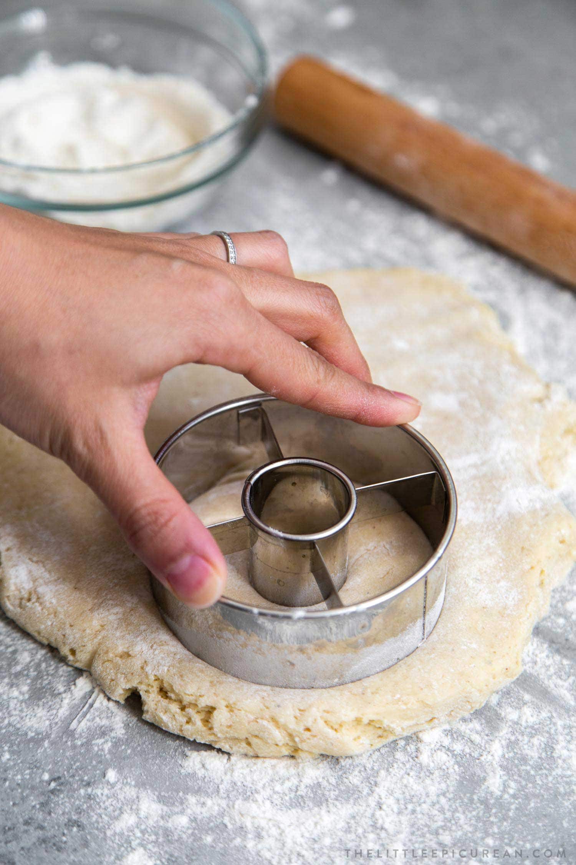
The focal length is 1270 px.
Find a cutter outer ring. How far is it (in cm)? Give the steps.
Location: (330, 627)
Opposite edges: (224, 671), (444, 464)
Span in pixels = √((444 - 224)² + (671 - 464)²) = 302 px
True span ≈ 8.6 cm
Distance = focal length · true span / span in pixels = 1270 · 8.6 / 302 = 36.2 cm
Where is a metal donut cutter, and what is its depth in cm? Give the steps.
Location: (307, 541)
Opposite edges: (287, 404), (331, 684)
Span in pixels = √((331 - 287)² + (684 - 404)²) = 283 px
True span ≈ 8.4 cm
Distance = focal length · true span / span in pixels = 1270 · 8.4 / 283 = 37.7 cm
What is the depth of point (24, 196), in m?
0.493
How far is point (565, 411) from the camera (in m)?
0.453
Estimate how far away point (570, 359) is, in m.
0.500
